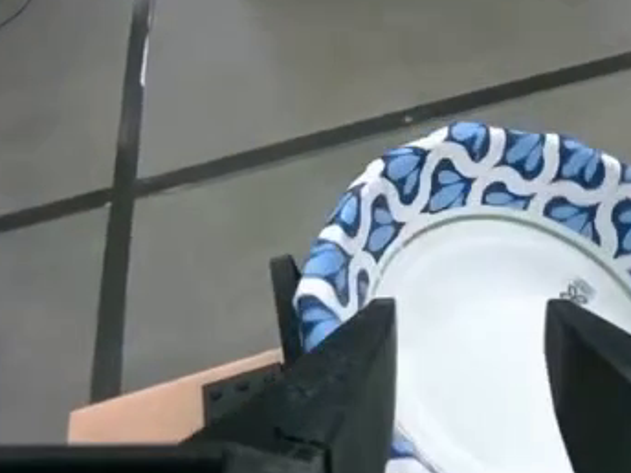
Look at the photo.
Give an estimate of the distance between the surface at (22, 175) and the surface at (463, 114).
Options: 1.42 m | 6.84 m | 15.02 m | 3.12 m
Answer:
1.42 m
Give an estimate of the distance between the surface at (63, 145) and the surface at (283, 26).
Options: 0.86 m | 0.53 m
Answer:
0.86 m
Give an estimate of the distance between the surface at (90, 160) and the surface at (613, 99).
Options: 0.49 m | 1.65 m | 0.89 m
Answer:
1.65 m
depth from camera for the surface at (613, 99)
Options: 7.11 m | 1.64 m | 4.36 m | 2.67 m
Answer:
1.64 m
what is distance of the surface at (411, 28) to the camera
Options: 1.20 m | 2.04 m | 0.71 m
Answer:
2.04 m
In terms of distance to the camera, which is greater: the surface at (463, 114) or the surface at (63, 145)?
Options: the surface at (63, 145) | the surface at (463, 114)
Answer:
the surface at (63, 145)
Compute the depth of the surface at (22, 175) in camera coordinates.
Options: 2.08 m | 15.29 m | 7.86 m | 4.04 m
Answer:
2.08 m
